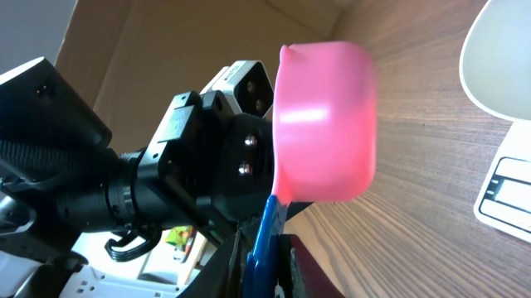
the pink scoop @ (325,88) horizontal side vs hand = Right
fingertips to the pink scoop along approach axis = 2.8 centimetres
wrist-cam vertical offset from the tool axis to the pink scoop = Up 5.0 centimetres
